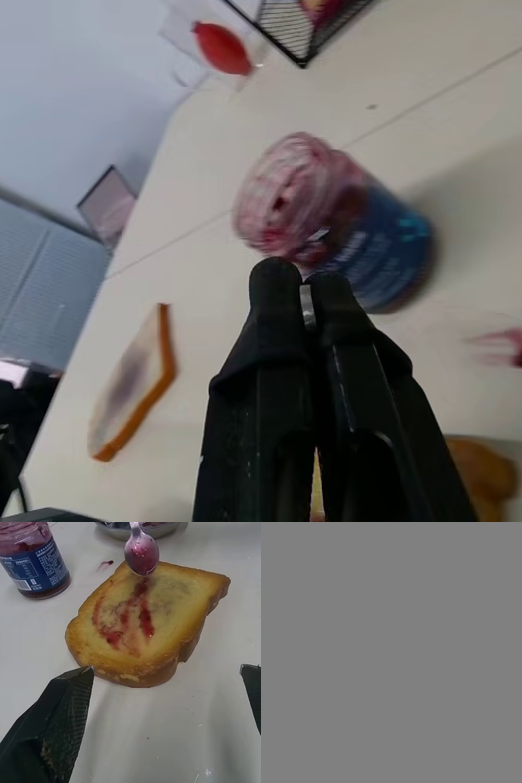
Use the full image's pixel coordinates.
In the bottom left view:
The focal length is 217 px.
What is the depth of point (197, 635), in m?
0.170
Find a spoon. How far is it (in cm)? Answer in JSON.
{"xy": [141, 552], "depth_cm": 16.7}
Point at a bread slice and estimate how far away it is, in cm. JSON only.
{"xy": [145, 623], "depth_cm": 17.0}
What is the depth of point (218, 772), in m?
0.121
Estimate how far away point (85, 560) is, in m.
0.277
